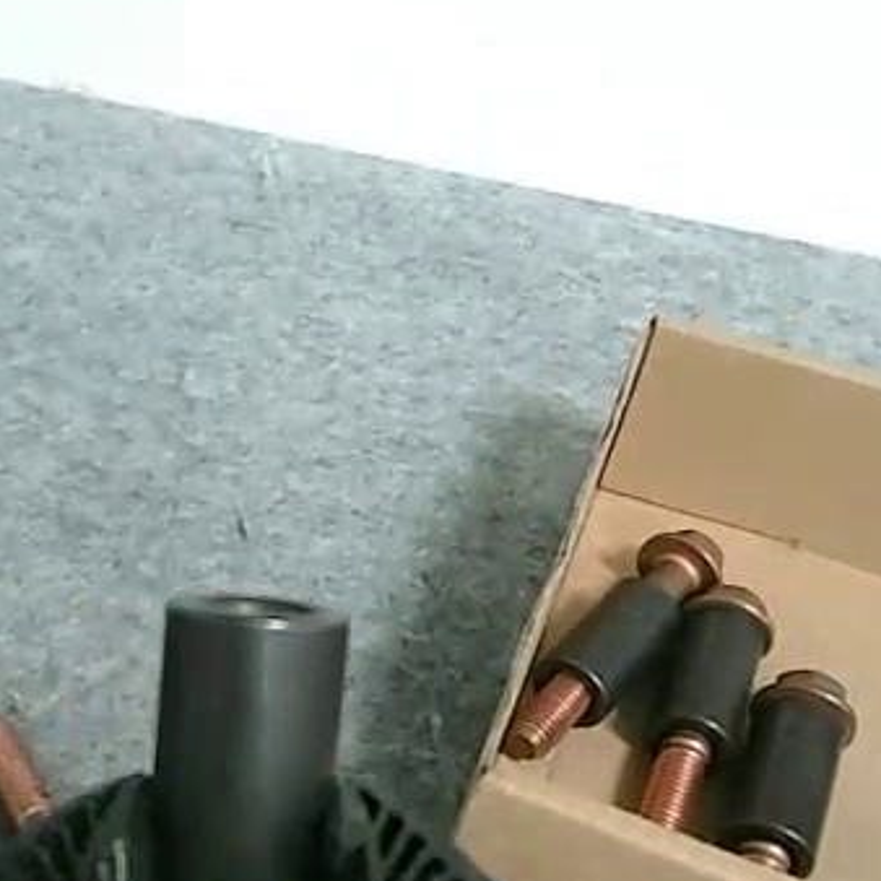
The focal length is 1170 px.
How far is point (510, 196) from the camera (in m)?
0.43
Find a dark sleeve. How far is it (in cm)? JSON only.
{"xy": [248, 773], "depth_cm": 11.9}
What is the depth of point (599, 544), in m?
0.29
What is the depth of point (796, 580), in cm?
29.2
